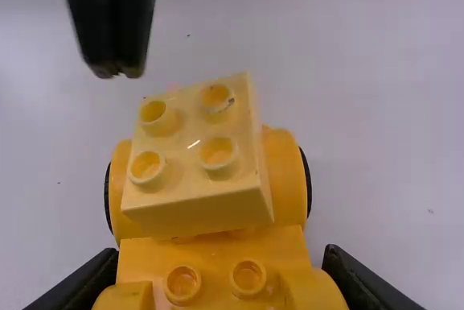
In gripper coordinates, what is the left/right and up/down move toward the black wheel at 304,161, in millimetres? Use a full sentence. To line the gripper up with the black wheel at 304,161 in its own frame, it should move 25 millimetres right and 28 millimetres up.
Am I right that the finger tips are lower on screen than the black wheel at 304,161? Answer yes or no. Yes.
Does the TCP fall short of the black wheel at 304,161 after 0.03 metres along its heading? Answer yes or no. no
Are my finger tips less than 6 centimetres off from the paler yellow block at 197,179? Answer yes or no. yes
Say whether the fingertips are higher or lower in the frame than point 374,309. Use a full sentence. The fingertips are higher in the frame.
